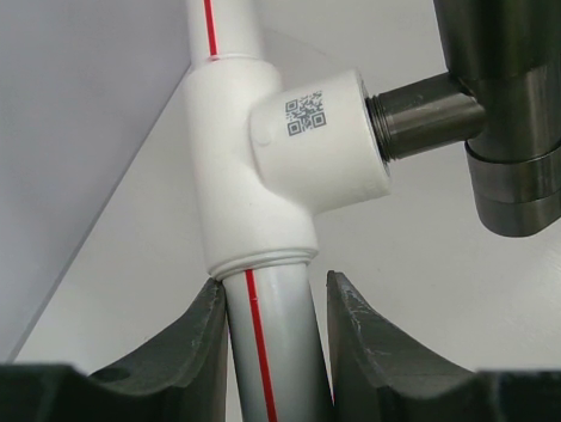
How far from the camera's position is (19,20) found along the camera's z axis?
595mm

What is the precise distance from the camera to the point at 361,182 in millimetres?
141

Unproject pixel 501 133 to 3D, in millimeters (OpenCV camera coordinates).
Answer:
(75, -26, 155)

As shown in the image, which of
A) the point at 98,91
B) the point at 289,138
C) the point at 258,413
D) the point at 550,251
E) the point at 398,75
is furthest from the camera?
the point at 98,91

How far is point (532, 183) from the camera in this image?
16.7 centimetres

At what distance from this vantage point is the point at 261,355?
0.12 meters

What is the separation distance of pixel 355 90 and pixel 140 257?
0.64 m

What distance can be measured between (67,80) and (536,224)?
26.31 inches

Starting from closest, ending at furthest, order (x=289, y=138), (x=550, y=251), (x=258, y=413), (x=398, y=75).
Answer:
(x=258, y=413), (x=289, y=138), (x=550, y=251), (x=398, y=75)

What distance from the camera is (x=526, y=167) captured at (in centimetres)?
16.3

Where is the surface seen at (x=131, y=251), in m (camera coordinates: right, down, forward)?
(-0.235, 0.065, 0.741)

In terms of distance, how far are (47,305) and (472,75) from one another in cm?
80.9

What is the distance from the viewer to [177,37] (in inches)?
31.94

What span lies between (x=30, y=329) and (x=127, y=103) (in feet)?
1.35

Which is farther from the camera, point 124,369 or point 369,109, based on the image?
point 369,109

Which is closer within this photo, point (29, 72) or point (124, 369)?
point (124, 369)

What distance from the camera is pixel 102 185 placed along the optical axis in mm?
796

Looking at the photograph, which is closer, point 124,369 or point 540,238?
point 124,369

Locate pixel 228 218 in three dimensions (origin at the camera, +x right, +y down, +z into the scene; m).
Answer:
(-0.015, 0.002, 0.136)

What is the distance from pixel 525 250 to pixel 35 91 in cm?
65.0

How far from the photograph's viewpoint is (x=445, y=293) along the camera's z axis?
20.37 inches

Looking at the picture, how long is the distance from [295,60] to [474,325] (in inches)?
17.46

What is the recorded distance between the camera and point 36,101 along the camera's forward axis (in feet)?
2.13
